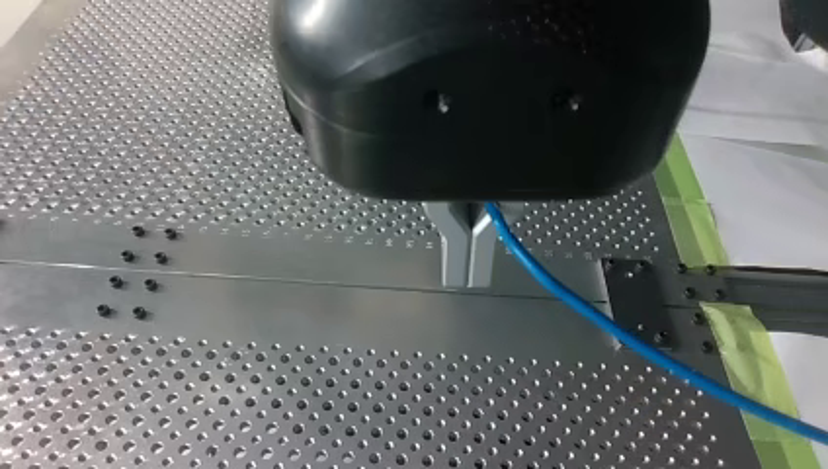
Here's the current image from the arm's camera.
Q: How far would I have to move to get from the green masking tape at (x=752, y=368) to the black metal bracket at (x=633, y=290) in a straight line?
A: approximately 0.118 metres
